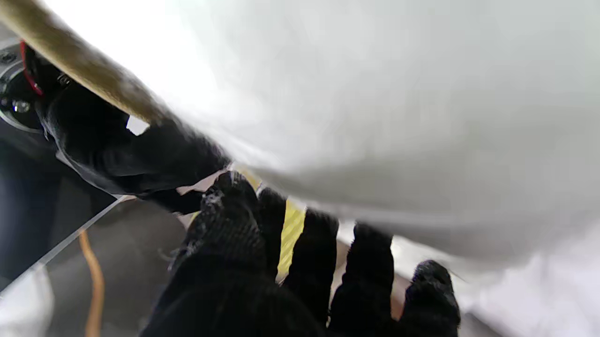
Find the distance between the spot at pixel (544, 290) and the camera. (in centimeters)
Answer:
Approx. 22.1 centimeters
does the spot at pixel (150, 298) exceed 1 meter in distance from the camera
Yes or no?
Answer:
No
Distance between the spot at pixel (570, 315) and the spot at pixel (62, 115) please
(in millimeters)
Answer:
Approx. 428 millimeters
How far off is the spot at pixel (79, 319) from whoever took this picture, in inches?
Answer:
Approx. 27.8 inches
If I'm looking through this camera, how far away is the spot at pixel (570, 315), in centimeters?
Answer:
Approx. 21.7 centimeters
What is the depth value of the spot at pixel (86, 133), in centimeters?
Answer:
Approx. 16.4 centimeters
